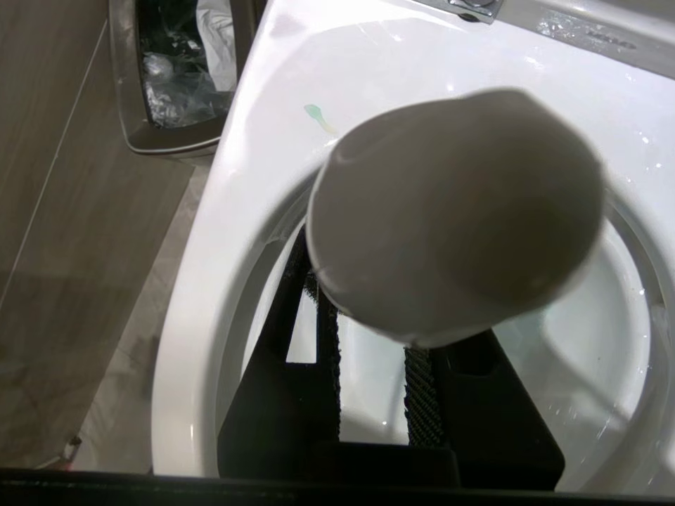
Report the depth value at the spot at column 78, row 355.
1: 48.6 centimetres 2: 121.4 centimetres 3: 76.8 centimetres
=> 3
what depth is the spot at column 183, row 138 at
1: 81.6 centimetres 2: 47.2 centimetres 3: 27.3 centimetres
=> 2
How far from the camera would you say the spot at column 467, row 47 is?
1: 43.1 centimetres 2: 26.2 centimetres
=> 2
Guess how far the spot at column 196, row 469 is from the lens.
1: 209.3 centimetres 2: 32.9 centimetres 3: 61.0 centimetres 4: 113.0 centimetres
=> 2
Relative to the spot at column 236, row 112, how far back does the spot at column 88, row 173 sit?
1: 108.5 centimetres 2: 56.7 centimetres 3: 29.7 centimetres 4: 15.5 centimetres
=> 3
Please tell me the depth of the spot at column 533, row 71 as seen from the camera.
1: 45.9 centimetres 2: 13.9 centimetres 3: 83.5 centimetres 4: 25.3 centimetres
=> 4
